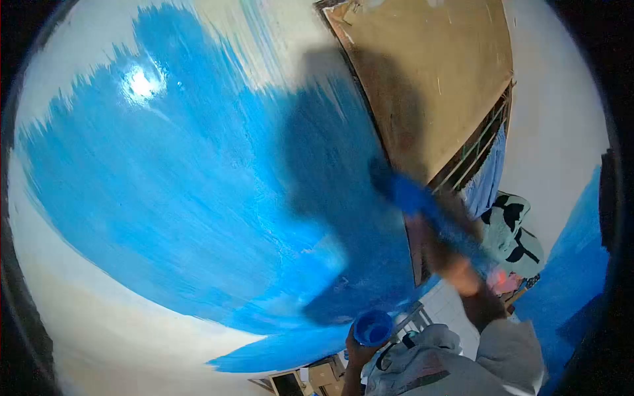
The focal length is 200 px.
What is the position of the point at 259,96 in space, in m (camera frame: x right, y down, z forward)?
(-0.048, -0.106, 0.186)

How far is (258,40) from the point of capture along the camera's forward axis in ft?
0.489

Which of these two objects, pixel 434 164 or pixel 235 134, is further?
pixel 434 164

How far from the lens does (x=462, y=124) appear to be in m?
0.352

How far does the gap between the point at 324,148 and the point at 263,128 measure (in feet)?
0.279

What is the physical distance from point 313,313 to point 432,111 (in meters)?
0.656

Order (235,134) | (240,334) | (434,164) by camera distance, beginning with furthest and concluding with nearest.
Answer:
(240,334) > (434,164) > (235,134)

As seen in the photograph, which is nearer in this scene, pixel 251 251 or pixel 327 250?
pixel 251 251

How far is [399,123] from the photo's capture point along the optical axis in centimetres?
27.8

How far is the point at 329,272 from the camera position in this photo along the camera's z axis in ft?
1.523

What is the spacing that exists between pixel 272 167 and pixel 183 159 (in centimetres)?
10.7

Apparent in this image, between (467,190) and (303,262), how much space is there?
0.644 metres

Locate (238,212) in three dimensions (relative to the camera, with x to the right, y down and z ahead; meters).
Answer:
(-0.089, 0.017, 0.260)

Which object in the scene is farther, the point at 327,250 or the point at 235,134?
the point at 327,250

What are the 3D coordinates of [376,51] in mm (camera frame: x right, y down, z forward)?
(90, -191, 196)

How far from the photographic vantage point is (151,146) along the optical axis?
0.163 m

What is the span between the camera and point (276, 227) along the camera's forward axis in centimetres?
30.2

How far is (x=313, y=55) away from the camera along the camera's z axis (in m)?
0.178

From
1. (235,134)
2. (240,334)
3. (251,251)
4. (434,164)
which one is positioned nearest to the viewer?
(235,134)

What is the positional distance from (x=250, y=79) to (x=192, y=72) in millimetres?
60

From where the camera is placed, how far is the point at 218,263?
0.958ft

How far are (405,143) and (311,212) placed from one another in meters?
0.198

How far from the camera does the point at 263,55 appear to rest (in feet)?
0.528
